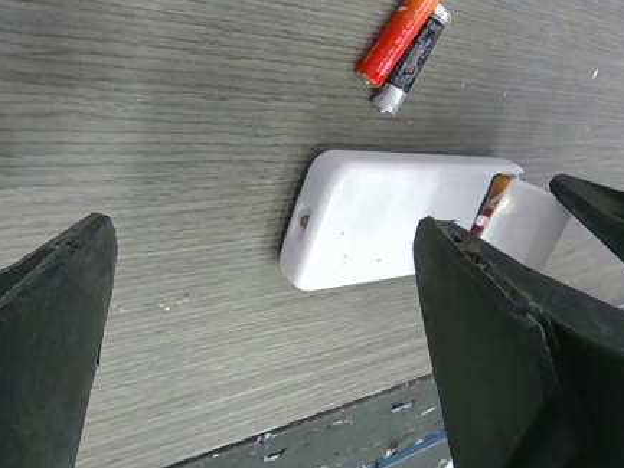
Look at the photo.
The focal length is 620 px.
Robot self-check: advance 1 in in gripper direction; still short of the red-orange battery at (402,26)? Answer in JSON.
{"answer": true}

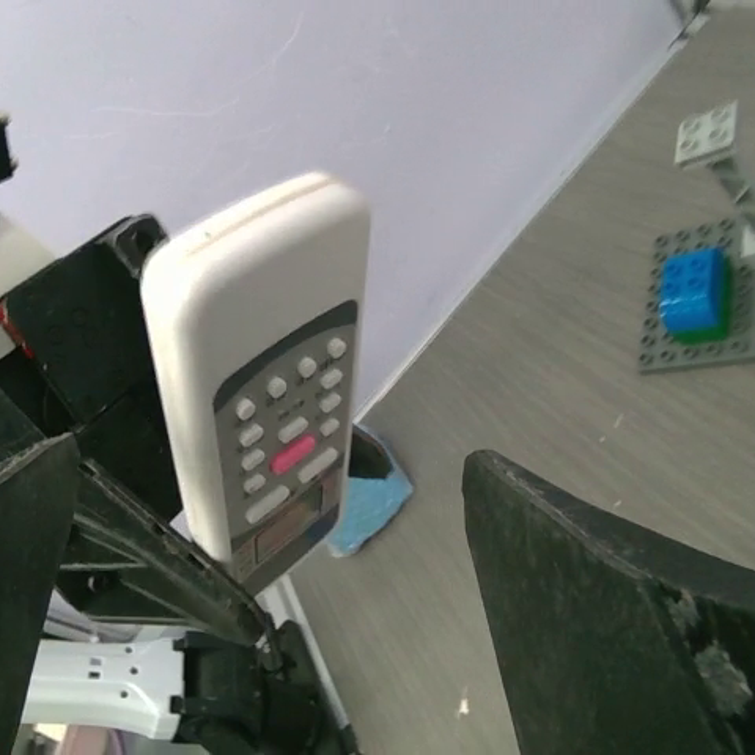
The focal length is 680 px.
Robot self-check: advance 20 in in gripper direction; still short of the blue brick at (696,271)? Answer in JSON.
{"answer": false}

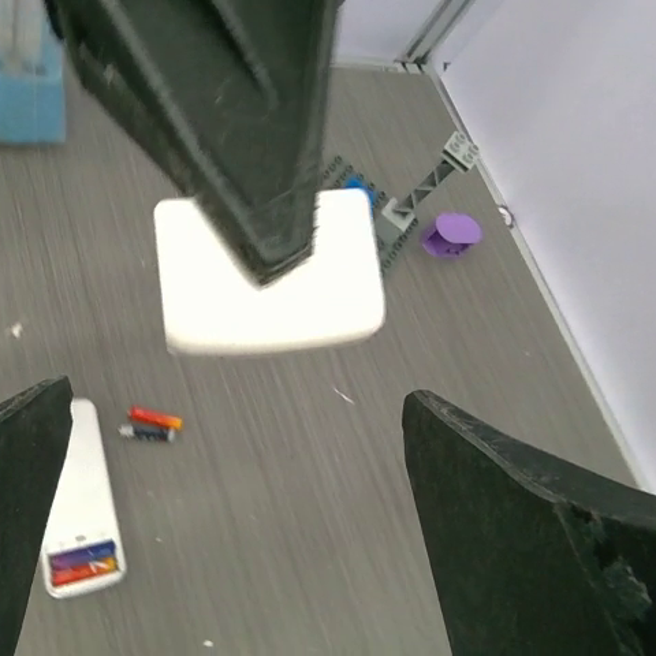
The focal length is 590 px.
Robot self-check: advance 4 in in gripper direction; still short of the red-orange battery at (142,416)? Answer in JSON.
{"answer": true}

